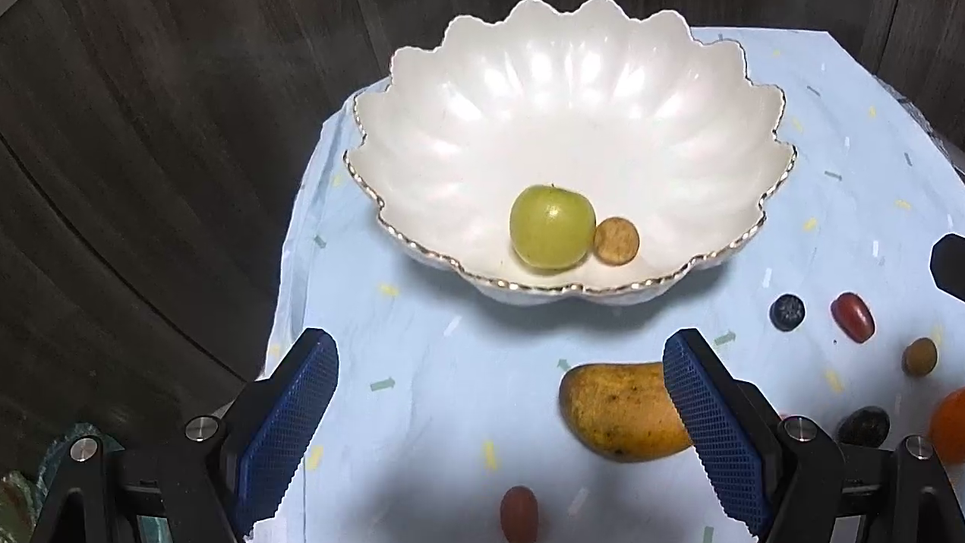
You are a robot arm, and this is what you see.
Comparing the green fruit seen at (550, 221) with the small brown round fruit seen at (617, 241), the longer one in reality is the green fruit.
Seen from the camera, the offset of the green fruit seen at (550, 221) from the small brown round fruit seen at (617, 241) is 3.9cm left, 1.2cm up and 0.9cm back.
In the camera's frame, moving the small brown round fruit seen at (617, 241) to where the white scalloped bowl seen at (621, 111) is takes 3.2cm right, 9.6cm up and 10.6cm forward.
